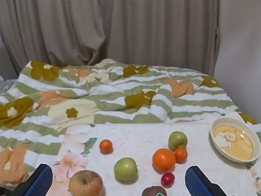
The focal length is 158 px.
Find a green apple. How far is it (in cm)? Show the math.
Location: (125, 169)
Edges: (113, 170), (138, 170)
Span in pixels = 138 − 113 = 25 px
True span ≈ 5.3 cm
Depth = focal length × true span ÷ span in pixels = 158 × 5.3 ÷ 25 = 33.5 cm
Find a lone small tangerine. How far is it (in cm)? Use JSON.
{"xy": [106, 146], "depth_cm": 40.2}
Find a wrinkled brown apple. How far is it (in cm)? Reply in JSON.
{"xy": [85, 186], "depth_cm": 27.8}
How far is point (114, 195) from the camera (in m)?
0.32
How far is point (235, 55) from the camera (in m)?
0.93
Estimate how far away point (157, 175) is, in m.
0.35
